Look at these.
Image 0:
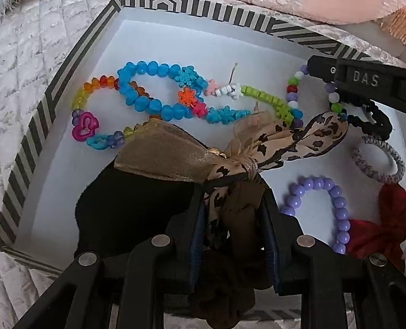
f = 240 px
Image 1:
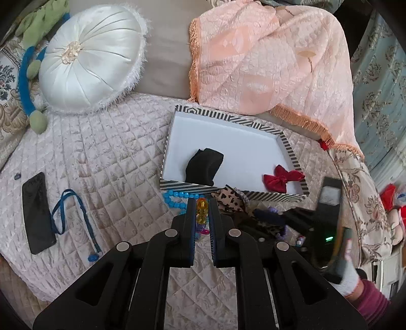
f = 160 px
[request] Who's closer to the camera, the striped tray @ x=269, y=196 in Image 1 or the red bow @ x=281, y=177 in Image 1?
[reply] the striped tray
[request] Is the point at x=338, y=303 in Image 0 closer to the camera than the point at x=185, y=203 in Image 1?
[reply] yes
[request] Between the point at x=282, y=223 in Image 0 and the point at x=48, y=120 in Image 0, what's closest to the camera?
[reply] the point at x=282, y=223 in Image 0
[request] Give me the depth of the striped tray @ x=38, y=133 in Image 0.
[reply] 5.0 inches
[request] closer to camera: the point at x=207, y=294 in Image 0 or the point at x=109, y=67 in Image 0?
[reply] the point at x=207, y=294 in Image 0
